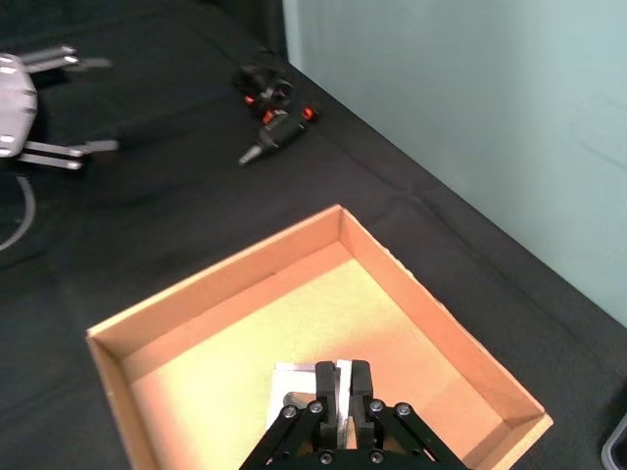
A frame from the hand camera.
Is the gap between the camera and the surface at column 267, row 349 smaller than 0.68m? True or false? True
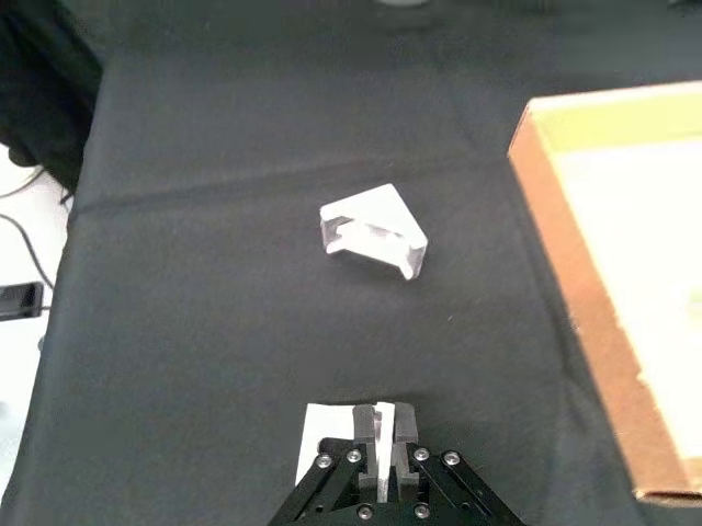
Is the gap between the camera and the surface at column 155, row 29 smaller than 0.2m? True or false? False
